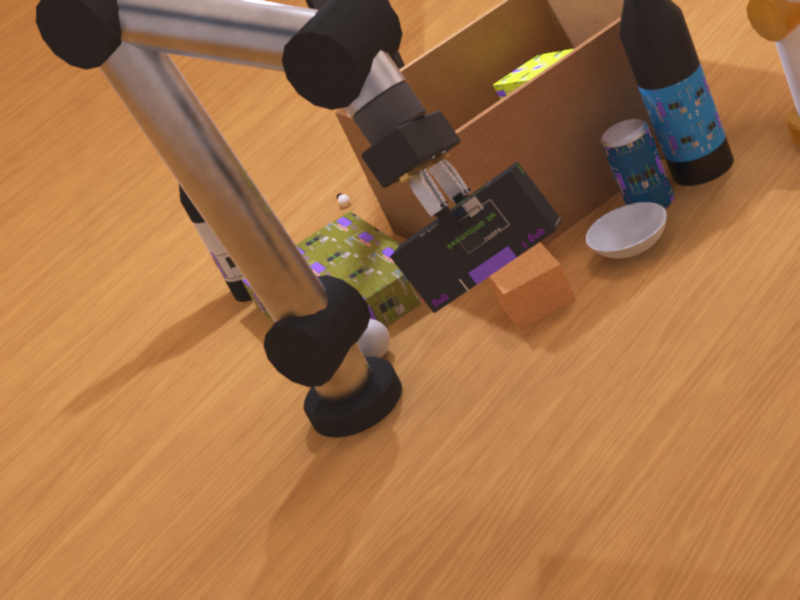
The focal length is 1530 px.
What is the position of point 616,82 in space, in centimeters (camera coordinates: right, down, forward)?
(30.1, -30.2, 212.6)

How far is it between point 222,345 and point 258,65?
26.49 inches

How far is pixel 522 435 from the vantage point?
5.870 ft

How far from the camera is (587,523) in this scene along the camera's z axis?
1.612 meters

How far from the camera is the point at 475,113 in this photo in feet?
7.775

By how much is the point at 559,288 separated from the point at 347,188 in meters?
0.691

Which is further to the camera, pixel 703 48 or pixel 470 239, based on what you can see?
pixel 703 48

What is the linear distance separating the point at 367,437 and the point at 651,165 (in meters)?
0.531

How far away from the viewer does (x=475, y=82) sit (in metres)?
2.356

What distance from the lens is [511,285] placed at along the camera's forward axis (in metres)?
1.964

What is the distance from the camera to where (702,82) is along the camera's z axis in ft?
6.706

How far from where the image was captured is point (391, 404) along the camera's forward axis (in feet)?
6.372

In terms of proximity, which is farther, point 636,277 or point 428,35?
point 428,35

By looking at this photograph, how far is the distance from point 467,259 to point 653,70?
19.09 inches

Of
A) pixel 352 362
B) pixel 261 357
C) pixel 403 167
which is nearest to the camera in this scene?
pixel 403 167

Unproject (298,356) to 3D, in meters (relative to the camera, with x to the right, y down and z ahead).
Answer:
(-0.126, 0.070, 1.894)

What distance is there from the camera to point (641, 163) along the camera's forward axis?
203.9 cm
